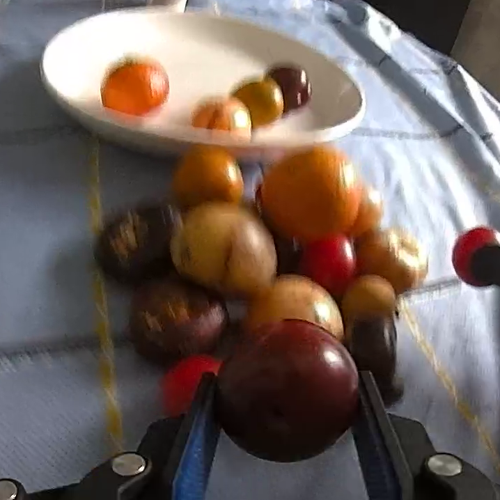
Given that the dark maroon round plum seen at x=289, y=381 won't move, must the wide white ceramic dish seen at x=207, y=54 go left or right to reach it? -> right
Judging by the image, which way, down or up, should the wide white ceramic dish seen at x=207, y=54 go to reach the dark maroon round plum? -> down
Depth relative to the camera, the wide white ceramic dish seen at x=207, y=54 vs the dark maroon round plum: closer or farther? -> farther
Hey, can you tell me if the dark maroon round plum is narrower than 2 in? -> yes
